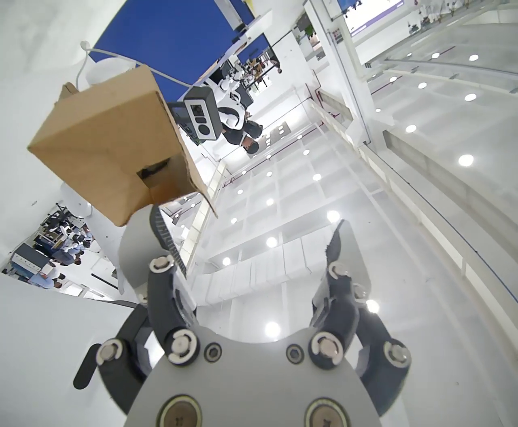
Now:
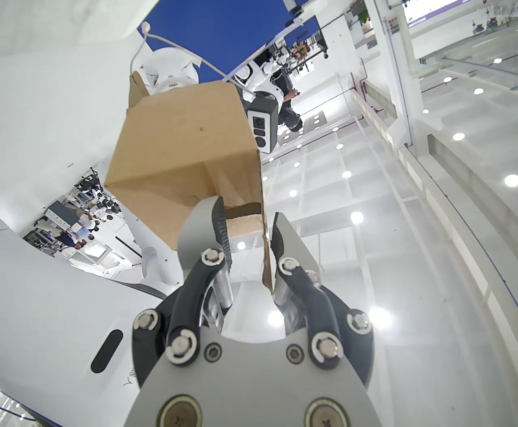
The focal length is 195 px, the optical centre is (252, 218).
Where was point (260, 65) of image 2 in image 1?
[217, 83]
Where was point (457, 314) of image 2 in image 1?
[441, 291]
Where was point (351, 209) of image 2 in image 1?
[326, 209]
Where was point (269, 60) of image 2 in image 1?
[226, 78]
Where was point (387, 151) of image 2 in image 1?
[349, 151]
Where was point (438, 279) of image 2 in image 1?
[417, 261]
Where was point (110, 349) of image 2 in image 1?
[91, 365]
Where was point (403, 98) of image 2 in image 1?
[355, 101]
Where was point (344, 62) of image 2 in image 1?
[298, 75]
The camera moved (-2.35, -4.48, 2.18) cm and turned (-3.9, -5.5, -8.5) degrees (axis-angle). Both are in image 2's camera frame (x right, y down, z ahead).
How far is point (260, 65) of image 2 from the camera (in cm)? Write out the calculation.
Match in image 1: (217, 83)
Lens distortion: too large to triangulate
Estimated depth ~ 187.4 cm
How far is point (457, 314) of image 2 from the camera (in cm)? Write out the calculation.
Match in image 1: (441, 291)
Lens distortion: too large to triangulate
Estimated depth ~ 361.1 cm
